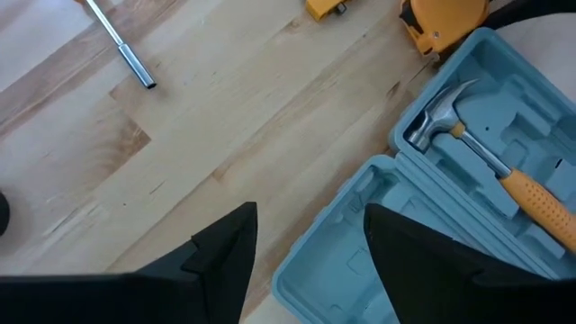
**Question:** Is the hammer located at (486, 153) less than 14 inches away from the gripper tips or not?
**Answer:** Yes

